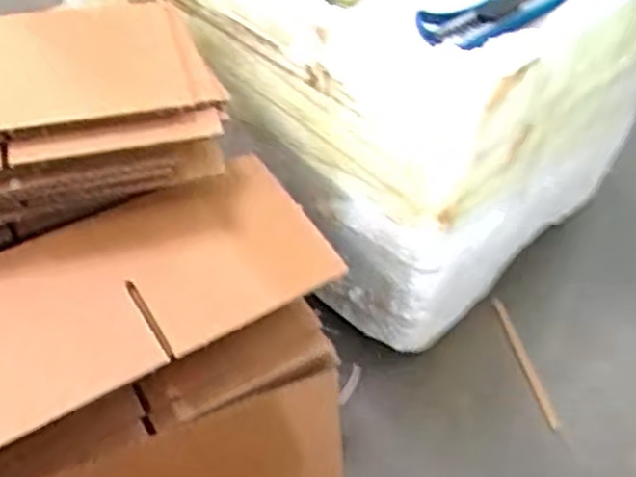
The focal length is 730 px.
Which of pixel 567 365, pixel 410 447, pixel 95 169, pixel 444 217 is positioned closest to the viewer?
pixel 95 169

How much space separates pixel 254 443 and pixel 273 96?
10.12 inches

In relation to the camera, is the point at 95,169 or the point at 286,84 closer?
the point at 95,169

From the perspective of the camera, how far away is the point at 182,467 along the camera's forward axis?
470 millimetres

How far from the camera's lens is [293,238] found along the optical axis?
495 millimetres

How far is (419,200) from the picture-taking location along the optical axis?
50.2 cm

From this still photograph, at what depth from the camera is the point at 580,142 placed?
623mm

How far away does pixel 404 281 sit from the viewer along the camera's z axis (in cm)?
56.9

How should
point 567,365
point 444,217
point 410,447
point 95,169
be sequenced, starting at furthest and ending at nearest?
point 567,365 → point 410,447 → point 444,217 → point 95,169

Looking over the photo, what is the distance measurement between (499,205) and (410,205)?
0.09 meters

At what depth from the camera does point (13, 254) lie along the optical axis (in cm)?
51.6

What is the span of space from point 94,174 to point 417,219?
0.22 m

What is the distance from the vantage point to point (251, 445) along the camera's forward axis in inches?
18.67

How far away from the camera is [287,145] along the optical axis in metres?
0.58

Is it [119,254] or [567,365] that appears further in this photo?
[567,365]

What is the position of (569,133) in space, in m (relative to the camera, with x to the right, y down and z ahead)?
(0.200, -0.084, 0.575)

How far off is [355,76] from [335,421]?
0.24 meters

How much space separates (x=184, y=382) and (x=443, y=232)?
20.6 cm

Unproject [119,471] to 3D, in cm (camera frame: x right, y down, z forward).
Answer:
(-12.4, 14.6, 46.4)

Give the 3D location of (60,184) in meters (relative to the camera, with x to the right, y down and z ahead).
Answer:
(-0.162, -0.034, 0.459)

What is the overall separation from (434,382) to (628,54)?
0.31 m

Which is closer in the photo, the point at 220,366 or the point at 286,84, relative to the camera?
the point at 220,366

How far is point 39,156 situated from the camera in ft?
1.44
